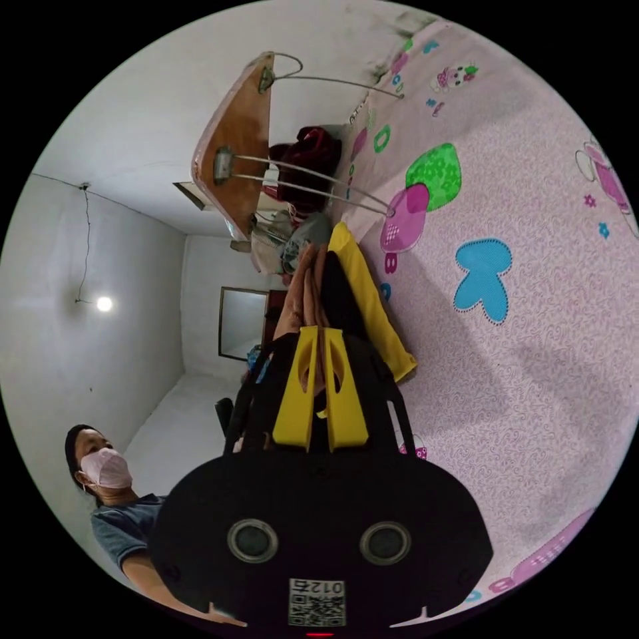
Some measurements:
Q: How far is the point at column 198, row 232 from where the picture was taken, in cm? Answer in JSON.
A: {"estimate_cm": 393}
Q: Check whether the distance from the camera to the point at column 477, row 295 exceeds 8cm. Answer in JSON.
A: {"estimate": true}
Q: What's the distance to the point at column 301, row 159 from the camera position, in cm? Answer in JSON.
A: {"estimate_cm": 81}
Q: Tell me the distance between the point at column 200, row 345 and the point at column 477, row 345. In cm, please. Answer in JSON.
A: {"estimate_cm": 615}
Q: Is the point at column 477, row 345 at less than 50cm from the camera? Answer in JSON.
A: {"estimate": true}
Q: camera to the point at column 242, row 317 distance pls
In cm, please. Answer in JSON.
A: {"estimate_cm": 497}
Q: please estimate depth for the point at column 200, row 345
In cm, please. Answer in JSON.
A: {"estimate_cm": 502}
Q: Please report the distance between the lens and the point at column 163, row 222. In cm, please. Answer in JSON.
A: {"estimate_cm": 291}
